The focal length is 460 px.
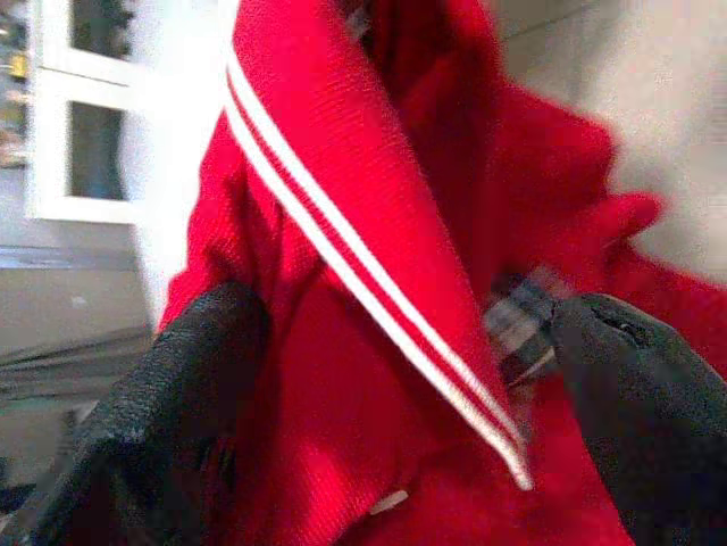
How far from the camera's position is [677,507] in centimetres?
6.5

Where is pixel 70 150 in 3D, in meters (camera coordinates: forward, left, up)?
(1.011, 0.656, 0.276)

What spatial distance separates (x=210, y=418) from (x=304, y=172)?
0.05m

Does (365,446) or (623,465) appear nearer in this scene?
(623,465)

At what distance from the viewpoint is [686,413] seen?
63 mm

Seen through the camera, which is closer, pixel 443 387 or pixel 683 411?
pixel 683 411

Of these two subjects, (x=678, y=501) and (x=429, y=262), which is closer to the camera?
(x=678, y=501)

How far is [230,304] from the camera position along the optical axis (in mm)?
85

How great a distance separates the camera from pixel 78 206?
1.03m

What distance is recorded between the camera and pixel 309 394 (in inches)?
4.13

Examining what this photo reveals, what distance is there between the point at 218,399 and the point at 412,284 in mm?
40

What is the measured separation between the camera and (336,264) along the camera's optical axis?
0.305 feet

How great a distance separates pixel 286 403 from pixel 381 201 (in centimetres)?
5.0

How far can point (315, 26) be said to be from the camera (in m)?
0.09

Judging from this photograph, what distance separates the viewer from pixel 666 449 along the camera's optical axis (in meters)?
0.07

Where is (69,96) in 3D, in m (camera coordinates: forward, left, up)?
(0.996, 0.649, 0.392)

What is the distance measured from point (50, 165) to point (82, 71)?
0.22m

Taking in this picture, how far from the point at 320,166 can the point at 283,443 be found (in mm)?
59

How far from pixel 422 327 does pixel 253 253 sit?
0.04 m

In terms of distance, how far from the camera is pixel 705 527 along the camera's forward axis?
0.199 ft

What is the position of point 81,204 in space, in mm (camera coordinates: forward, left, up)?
(1030, 644, 160)
